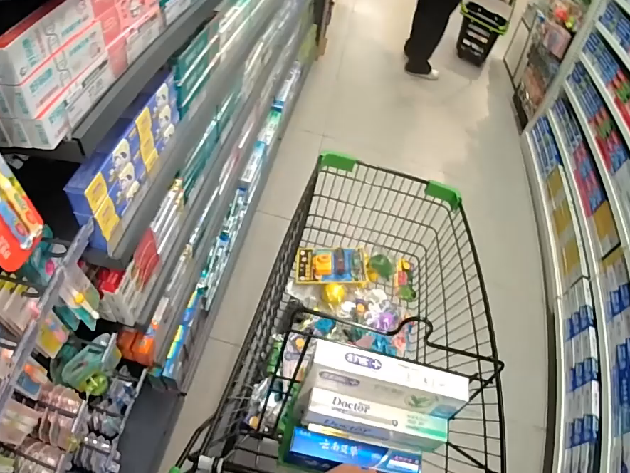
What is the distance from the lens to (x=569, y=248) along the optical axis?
68.81 inches

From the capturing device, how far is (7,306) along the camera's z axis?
1.553 ft

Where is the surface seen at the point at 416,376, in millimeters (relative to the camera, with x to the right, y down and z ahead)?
(153, 195, 603)

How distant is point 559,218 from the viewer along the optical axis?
1.911 metres

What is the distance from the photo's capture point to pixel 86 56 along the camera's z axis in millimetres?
432

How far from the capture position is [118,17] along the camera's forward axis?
18.85 inches

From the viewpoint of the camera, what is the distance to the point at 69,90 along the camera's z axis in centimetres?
41.4

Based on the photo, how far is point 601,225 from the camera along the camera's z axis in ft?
5.201

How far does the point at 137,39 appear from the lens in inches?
20.79

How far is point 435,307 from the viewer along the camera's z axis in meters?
1.014
